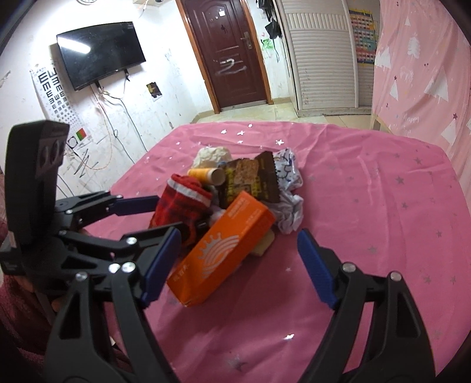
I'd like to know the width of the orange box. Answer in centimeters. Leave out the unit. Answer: 3.3
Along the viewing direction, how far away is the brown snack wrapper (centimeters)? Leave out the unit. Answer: 14.8
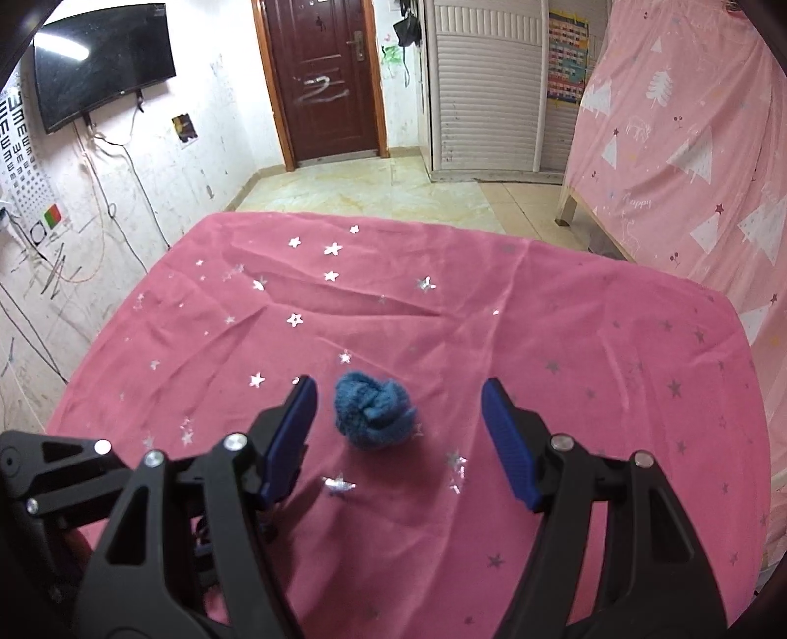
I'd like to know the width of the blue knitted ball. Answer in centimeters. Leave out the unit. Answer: 3.2
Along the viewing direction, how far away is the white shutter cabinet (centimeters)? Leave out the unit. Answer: 141.5
